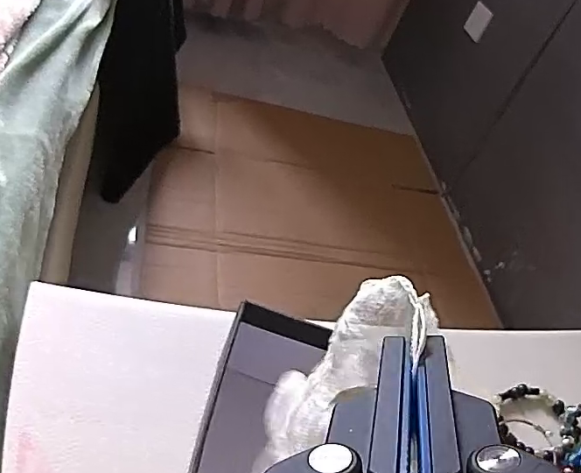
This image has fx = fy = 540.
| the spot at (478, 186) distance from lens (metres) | 1.171 |
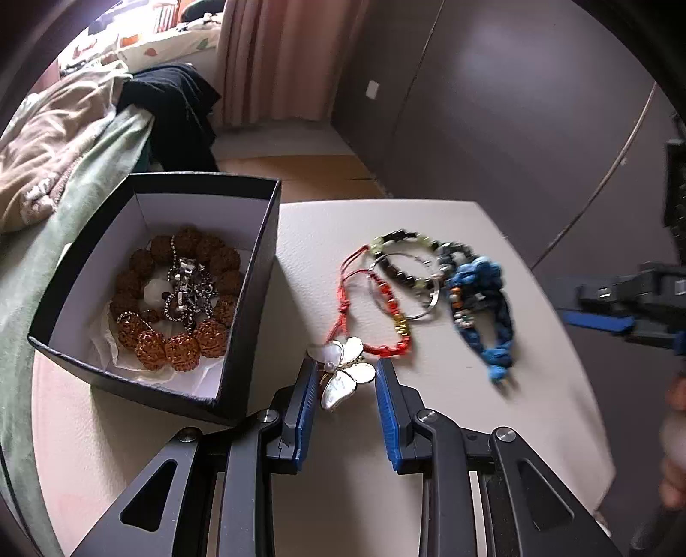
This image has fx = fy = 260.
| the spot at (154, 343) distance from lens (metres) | 0.104 |
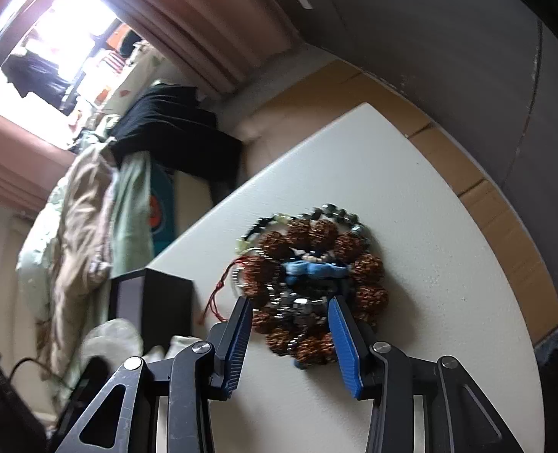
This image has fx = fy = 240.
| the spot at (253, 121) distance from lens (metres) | 1.108 |
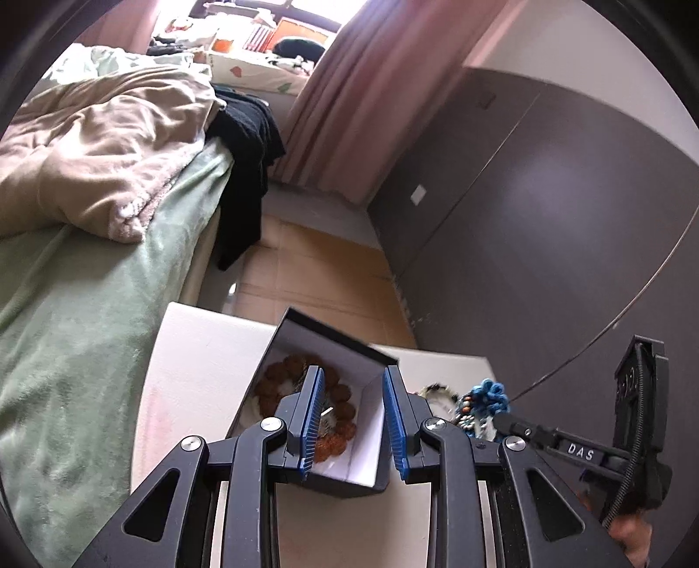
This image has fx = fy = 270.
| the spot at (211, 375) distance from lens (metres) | 0.194 |
